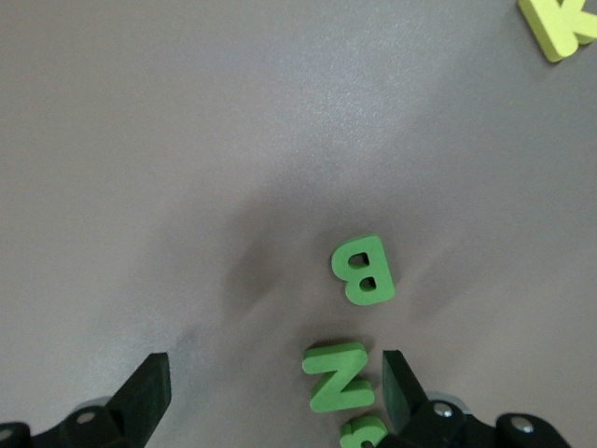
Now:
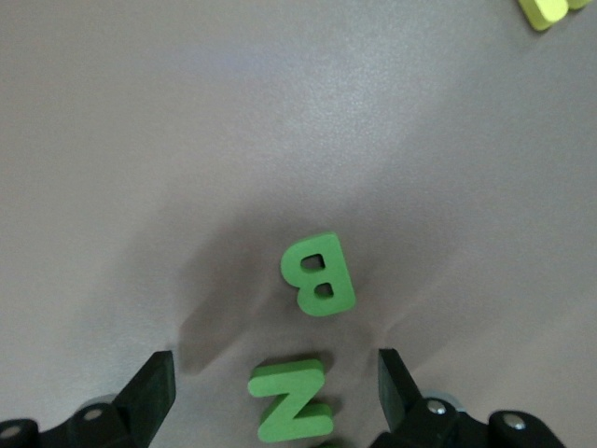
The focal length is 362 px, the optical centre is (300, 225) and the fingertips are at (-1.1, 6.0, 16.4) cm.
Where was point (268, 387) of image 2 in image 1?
[319, 366]
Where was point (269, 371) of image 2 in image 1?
[319, 351]
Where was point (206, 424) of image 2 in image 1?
[264, 398]
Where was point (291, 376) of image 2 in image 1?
[338, 356]
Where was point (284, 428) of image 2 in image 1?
[332, 400]
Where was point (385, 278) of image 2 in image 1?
[420, 273]
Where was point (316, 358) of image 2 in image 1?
[359, 341]
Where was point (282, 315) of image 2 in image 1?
[330, 303]
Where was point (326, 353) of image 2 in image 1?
[369, 336]
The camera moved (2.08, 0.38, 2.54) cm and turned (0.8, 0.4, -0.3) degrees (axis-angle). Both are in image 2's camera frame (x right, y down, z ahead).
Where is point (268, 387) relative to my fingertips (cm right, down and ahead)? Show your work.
Same point in image 1: (319, 366)
Lens distortion: small
Without the rotation = (319, 366) rotated by (-0.8, -0.4, 0.3) degrees = (316, 372)
Shift in x = 316 − 268 = 48 px
Pixels from centre = 316 − 300 = 16 px
Depth = (focal length × move right − pixels from centre × move ahead) / shift = (362 × 2.08 − 16 × 2.54) / 48 = (752.96 − 40.64) / 48 = 712.32 / 48 = 14.8 cm
Right of the camera = (x − centre x) × depth / focal length = (268 − 300) × 14.8 / 362 = -1.3 cm
Down from the camera = (y − centre y) × depth / focal length = (387 − 225) × 14.8 / 362 = 6.6 cm
From the fingertips = (right, down, depth) − fingertips = (-1.3, 6.6, 14.8) − (-1.1, 6.0, 16.4) = (-0.2, 0.6, -1.6) cm
If I closed now, would that point be between the fingertips? yes
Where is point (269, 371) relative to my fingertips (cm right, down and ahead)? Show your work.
Same point in image 1: (319, 351)
Lens distortion: small
Without the rotation = (319, 351) rotated by (-0.8, -0.4, 0.3) degrees = (316, 357)
Shift in x = 316 − 269 = 47 px
Pixels from centre = 316 − 300 = 16 px
Depth = (focal length × move right − pixels from centre × move ahead) / shift = (362 × 2.08 − 16 × 2.54) / 47 = (752.96 − 40.64) / 47 = 712.32 / 47 = 15.2 cm
Right of the camera = (x − centre x) × depth / focal length = (269 − 300) × 15.2 / 362 = -1.3 cm
Down from the camera = (y − centre y) × depth / focal length = (371 − 225) × 15.2 / 362 = 6.1 cm
From the fingertips = (right, down, depth) − fingertips = (-1.3, 6.1, 15.2) − (-1.1, 6.0, 16.4) = (-0.2, 0.1, -1.2) cm
If I closed now, would that point be between the fingertips? yes
